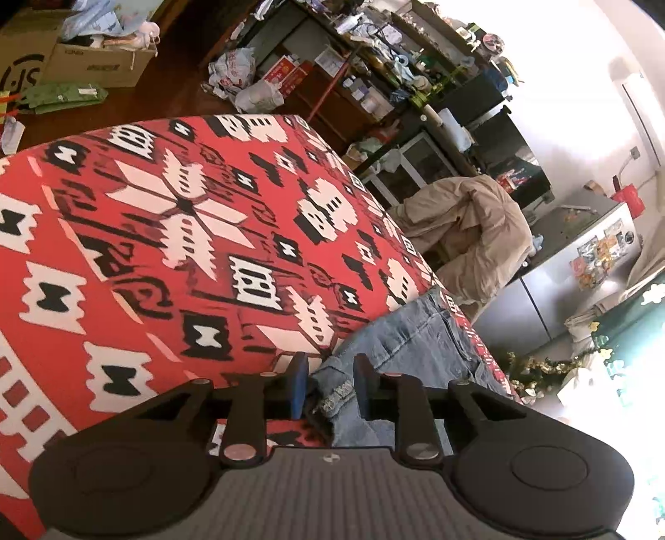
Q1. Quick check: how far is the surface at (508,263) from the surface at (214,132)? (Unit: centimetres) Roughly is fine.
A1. 102 centimetres.

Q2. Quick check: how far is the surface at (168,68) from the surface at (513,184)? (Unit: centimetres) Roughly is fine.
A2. 196 centimetres.

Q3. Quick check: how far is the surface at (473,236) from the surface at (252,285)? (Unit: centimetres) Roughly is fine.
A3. 104 centimetres.

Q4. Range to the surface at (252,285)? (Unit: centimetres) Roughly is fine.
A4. 18 centimetres.

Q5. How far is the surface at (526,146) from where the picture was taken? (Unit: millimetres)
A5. 1483 millimetres.

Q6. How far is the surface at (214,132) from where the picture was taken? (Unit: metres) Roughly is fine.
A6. 0.23 metres.

